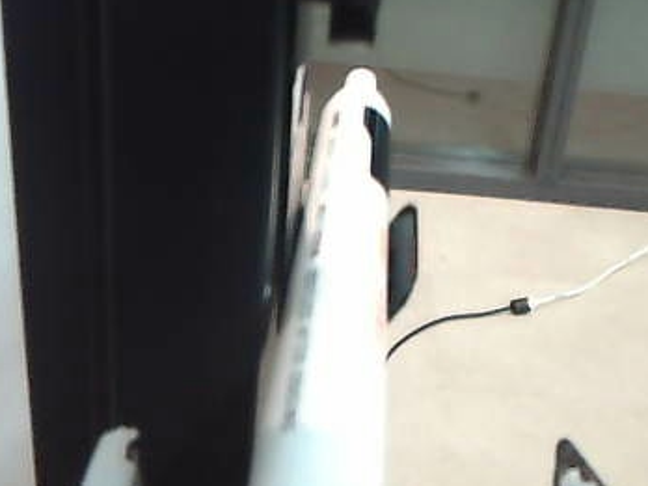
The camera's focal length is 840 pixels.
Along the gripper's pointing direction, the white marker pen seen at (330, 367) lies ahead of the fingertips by 1.3 centimeters.
